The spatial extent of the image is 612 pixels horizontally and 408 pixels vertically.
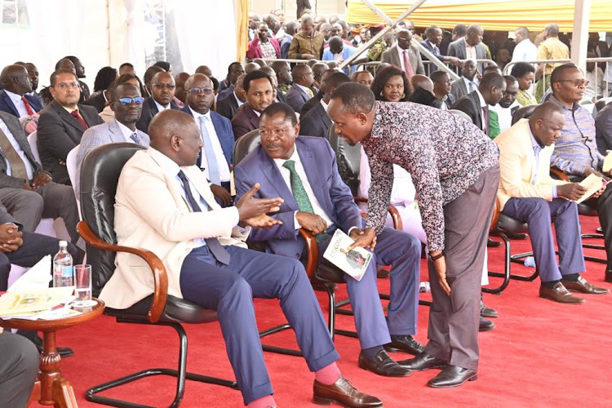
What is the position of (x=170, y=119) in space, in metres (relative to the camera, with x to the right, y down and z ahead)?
(-0.60, -0.37, 3.69)

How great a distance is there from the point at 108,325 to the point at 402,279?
67.8 inches

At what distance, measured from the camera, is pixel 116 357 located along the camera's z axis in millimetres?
4234

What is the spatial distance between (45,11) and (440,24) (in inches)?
372

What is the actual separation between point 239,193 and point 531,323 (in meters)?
1.94

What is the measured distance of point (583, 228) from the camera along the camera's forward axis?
7852 millimetres

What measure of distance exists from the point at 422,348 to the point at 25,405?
2.17 metres

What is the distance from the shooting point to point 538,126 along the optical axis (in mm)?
5586

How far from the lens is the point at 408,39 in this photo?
1162cm

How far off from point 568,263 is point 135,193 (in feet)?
10.8

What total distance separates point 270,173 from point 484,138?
1.16m

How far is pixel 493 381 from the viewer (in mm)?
3975

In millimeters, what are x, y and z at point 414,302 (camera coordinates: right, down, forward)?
(571, 516, 4379)

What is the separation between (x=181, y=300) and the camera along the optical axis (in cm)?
354

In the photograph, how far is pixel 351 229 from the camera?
13.9 feet

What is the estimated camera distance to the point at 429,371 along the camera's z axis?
4121 mm

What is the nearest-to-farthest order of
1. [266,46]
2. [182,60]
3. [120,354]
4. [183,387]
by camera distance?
1. [183,387]
2. [120,354]
3. [182,60]
4. [266,46]

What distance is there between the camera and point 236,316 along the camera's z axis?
3316 mm

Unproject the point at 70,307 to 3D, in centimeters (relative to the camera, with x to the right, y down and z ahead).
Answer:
(-85, 37, 301)

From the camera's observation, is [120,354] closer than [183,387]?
No

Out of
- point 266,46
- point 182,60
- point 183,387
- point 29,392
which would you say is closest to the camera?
point 29,392

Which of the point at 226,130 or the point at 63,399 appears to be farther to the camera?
the point at 226,130

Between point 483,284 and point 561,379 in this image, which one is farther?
point 483,284
